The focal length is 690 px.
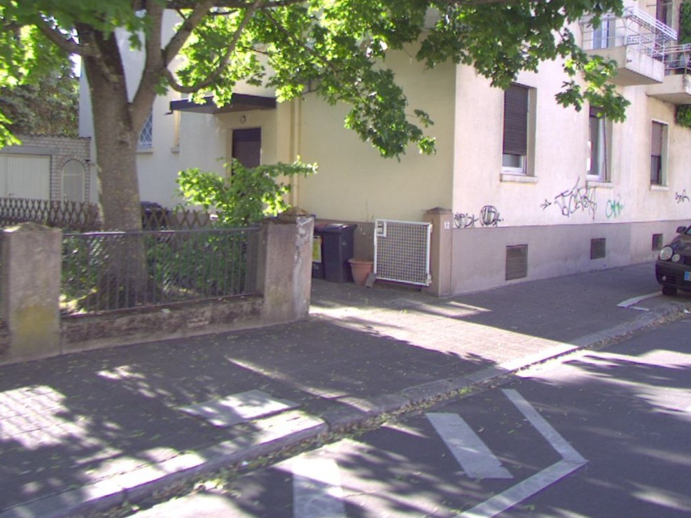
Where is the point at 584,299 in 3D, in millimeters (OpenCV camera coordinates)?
(3458, 556, 10675)

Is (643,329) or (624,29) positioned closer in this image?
(643,329)

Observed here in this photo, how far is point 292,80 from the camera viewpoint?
12.4m

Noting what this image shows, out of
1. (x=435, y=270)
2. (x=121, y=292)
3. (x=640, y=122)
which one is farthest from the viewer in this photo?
(x=640, y=122)

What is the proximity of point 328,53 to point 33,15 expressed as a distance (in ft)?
19.6

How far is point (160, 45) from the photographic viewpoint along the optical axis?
6277 mm

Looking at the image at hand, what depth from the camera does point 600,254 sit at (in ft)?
49.6

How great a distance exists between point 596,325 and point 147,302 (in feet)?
18.4

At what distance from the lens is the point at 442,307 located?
30.9 feet

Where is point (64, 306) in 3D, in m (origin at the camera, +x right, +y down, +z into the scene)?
(-2.54, 0.42, 6.12)

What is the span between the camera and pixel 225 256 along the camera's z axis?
25.4ft

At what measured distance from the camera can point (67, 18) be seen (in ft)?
14.9

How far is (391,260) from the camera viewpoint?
11.2 metres

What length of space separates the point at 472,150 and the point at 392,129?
2354mm

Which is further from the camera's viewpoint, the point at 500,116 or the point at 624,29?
the point at 624,29

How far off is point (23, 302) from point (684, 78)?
1560 centimetres

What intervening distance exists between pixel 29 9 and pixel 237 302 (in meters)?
3.80

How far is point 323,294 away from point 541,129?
5.32 m

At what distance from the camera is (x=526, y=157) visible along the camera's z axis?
12737 mm

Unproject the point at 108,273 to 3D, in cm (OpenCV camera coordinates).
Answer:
(-228, 14, 652)

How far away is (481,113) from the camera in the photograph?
10982 millimetres

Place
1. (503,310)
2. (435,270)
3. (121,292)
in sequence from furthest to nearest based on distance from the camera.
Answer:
(435,270)
(503,310)
(121,292)

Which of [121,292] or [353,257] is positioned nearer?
[121,292]
